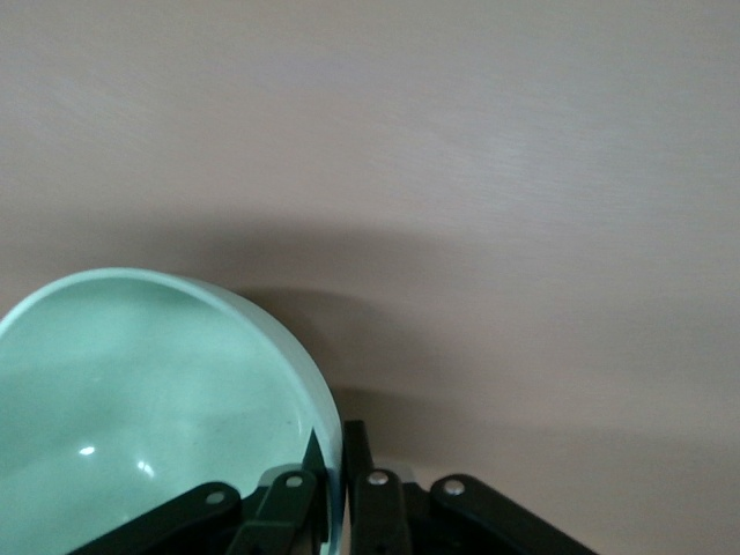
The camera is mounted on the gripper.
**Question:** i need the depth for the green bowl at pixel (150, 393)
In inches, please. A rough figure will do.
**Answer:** The green bowl at pixel (150, 393) sits about 7 in away.

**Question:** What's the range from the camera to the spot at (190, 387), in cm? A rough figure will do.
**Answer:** I'd estimate 18 cm.

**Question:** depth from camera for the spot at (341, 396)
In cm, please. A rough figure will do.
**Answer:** I'd say 19 cm.

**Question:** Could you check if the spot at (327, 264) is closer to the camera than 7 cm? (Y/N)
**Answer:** N

